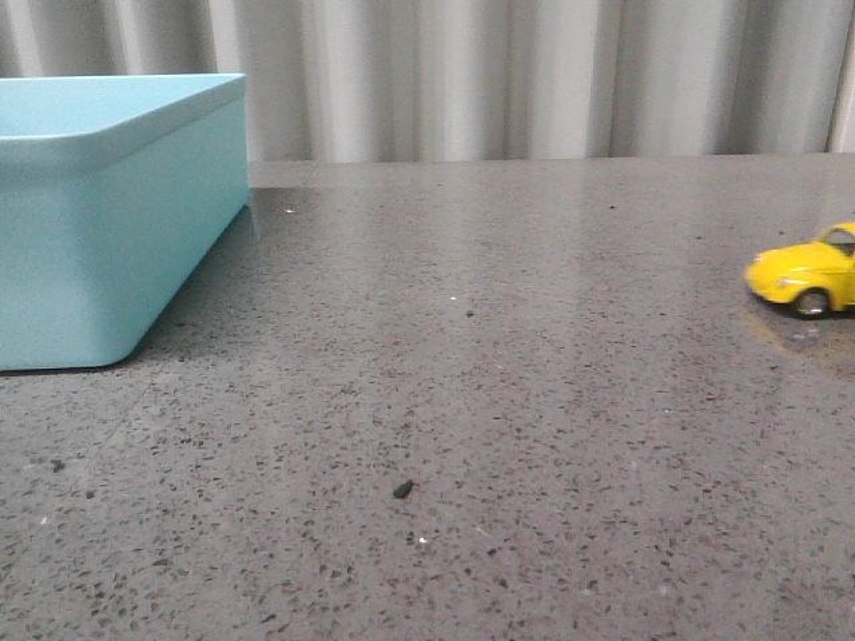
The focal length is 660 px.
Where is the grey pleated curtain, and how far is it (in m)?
(327, 79), 0.717 m
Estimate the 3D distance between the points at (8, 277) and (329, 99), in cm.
51.6
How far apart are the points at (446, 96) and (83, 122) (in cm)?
35.7
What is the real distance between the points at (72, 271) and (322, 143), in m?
0.543
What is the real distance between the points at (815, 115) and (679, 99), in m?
0.142
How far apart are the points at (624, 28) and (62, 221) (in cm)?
68.5
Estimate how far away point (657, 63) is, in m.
0.729
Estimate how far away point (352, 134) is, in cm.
71.3
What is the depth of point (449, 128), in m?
0.715
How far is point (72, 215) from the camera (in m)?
0.256
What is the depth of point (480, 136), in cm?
72.2
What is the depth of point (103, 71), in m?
0.767
